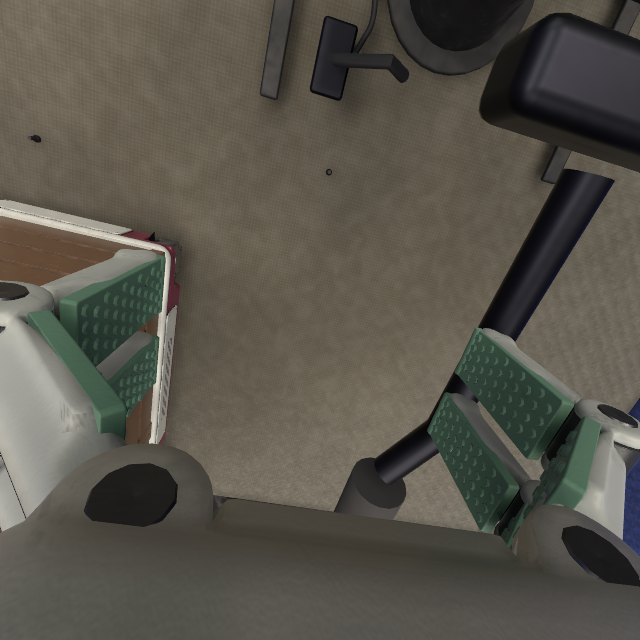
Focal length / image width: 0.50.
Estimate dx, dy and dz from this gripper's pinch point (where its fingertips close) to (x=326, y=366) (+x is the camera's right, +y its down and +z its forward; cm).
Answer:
(2.3, 13.4, 93.5)

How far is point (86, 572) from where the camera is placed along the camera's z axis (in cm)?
2.6

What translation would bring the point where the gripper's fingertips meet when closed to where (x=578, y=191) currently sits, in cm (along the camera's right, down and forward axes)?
(10.0, -6.1, -0.2)

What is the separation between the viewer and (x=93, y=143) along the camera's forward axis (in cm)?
79.6

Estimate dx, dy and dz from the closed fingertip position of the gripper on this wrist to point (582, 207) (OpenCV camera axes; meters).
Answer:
(0.102, -0.056, -0.001)

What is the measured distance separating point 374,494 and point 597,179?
19.0 centimetres

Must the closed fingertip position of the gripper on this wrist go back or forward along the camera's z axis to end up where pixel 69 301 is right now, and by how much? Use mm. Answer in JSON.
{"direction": "back", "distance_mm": 59}

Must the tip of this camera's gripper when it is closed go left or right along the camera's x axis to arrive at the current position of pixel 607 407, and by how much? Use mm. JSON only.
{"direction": "right", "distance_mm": 75}

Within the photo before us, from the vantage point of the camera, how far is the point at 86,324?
7.4 centimetres

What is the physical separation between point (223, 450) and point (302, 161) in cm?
96.5

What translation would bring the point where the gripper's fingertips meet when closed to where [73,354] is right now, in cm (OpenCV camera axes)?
(-3.7, -0.7, -7.4)

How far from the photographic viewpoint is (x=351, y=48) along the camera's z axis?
0.666m

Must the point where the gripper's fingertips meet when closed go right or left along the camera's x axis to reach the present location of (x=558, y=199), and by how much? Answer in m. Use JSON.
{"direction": "right", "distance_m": 0.096}

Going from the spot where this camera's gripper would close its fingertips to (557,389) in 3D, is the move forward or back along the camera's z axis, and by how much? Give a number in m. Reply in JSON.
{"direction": "back", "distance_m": 0.035}

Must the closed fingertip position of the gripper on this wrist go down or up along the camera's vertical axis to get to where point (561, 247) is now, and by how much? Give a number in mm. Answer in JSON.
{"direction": "up", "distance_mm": 42}

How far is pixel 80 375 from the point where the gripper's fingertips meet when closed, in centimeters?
8.5

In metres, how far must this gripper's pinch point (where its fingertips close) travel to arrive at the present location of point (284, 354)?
0.923

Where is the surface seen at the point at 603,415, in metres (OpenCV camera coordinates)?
(0.068, 0.023, 0.081)

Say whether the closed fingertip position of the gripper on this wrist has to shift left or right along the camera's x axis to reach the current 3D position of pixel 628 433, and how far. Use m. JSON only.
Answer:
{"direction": "right", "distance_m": 0.073}
